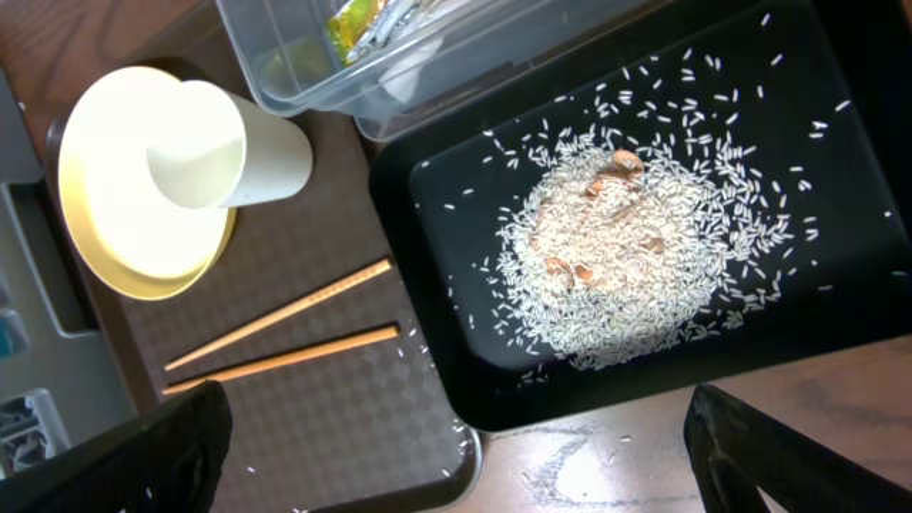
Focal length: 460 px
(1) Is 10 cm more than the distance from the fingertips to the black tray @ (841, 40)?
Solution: no
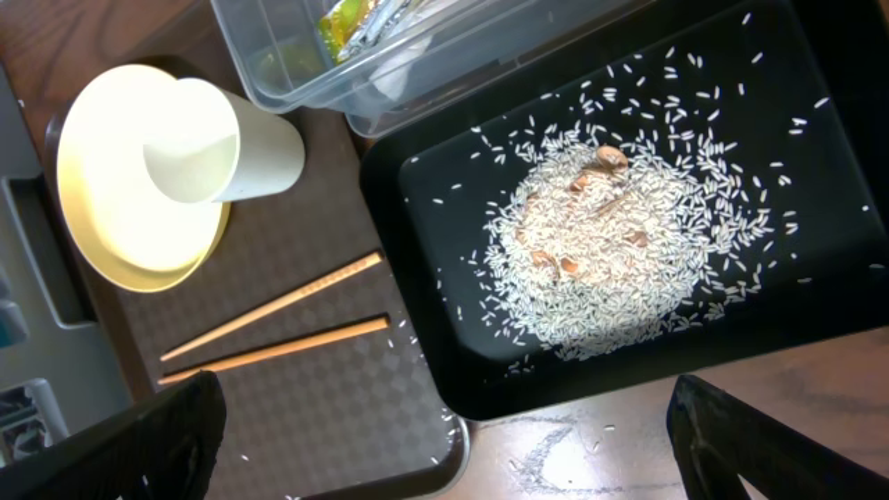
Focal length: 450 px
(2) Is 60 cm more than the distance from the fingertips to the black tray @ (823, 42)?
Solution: yes
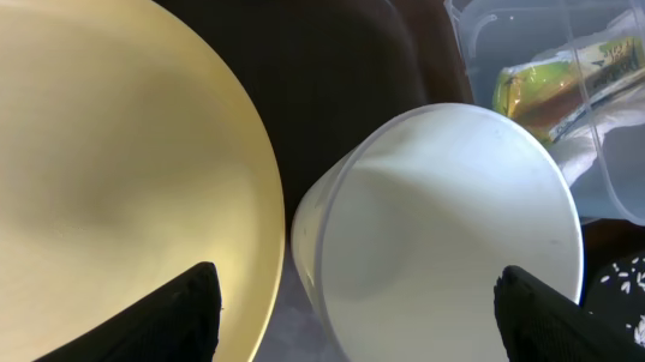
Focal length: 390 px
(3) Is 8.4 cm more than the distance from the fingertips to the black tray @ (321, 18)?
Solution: no
